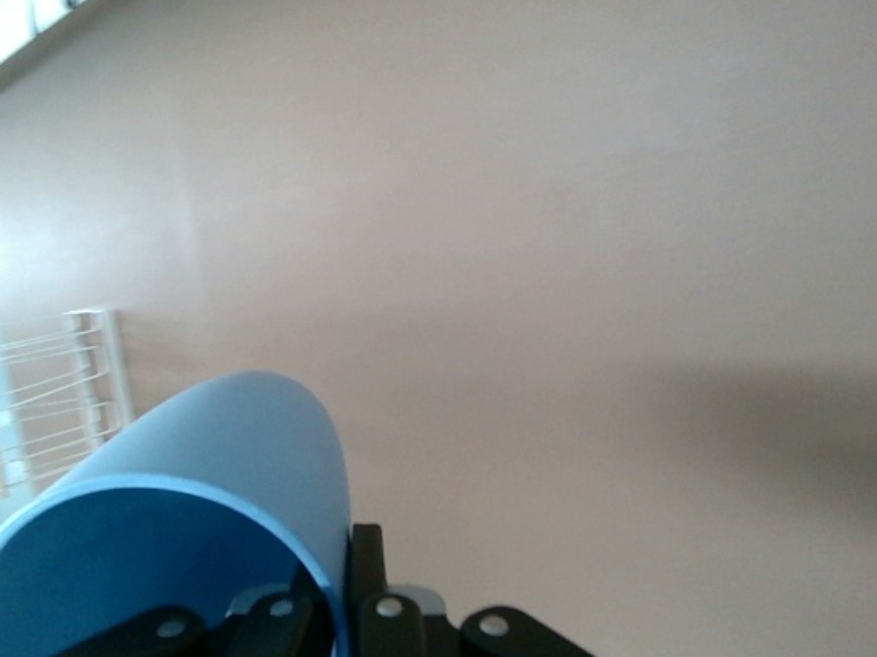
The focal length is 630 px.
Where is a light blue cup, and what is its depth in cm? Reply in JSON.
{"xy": [156, 526], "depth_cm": 19.1}
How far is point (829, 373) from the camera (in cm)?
34.5
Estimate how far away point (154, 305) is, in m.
0.822
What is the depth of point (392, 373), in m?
0.567
